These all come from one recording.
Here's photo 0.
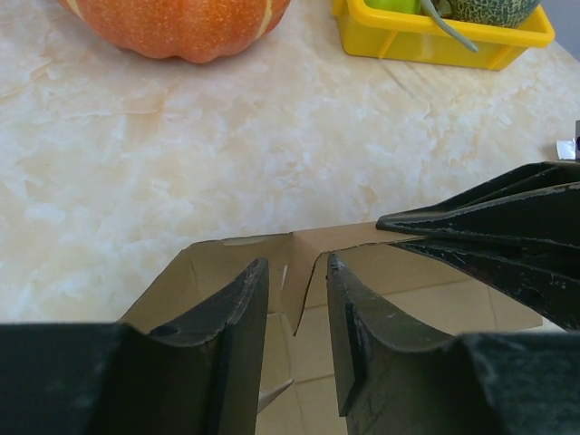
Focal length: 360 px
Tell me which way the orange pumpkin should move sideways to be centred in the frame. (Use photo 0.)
right

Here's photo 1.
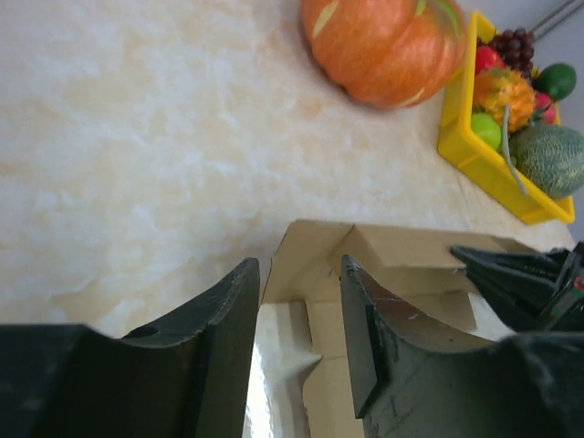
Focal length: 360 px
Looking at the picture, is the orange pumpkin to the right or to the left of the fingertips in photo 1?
right

